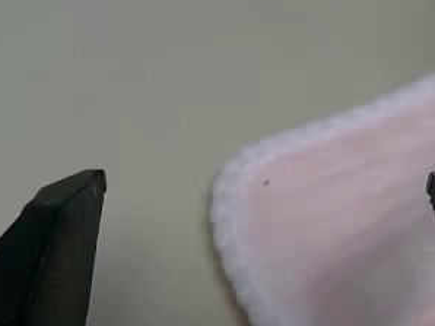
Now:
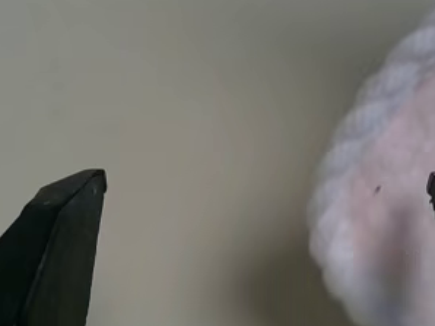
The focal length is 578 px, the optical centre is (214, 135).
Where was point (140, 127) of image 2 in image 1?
[237, 94]
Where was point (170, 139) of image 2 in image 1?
[269, 108]
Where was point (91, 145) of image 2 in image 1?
[182, 114]
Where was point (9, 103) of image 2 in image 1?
[98, 64]
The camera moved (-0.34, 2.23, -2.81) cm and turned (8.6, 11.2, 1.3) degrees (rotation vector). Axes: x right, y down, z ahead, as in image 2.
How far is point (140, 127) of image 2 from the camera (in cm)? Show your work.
Same point in image 1: (237, 94)
Lens distortion: small
Without the rotation = (237, 94) rotated by (-8.6, -11.2, -1.3) degrees = (123, 182)
Shift in y = 182 − 127 = 55 px
Pixels from centre = 182 − 135 = 47 px
Depth = (focal length × move down − pixels from centre × move ahead) / shift = (578 × 2.23 − 47 × (-2.81)) / 55 = (1288.94 − (-132.07)) / 55 = 1421.01 / 55 = 25.8 cm
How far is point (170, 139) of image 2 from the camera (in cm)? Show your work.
Same point in image 1: (269, 108)
Lens distortion: small
Without the rotation = (269, 108) rotated by (-8.6, -11.2, -1.3) degrees = (156, 195)
Shift in y = 195 − 139 = 56 px
Pixels from centre = 195 − 135 = 60 px
Depth = (focal length × move down − pixels from centre × move ahead) / shift = (578 × 2.23 − 60 × (-2.81)) / 56 = (1288.94 − (-168.6)) / 56 = 1457.54 / 56 = 26.0 cm
